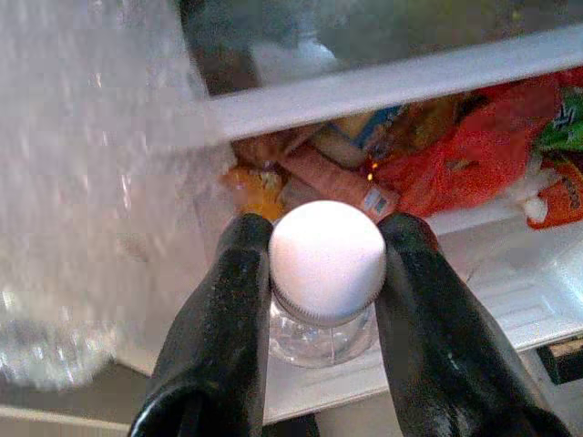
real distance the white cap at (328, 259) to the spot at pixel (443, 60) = 229 mm.
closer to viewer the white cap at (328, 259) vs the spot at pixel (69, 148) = The white cap at (328, 259).
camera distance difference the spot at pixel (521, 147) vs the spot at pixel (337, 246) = 283 mm.
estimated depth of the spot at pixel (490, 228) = 468 mm.
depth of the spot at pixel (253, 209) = 394 mm.
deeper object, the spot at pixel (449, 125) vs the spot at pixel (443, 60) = The spot at pixel (449, 125).
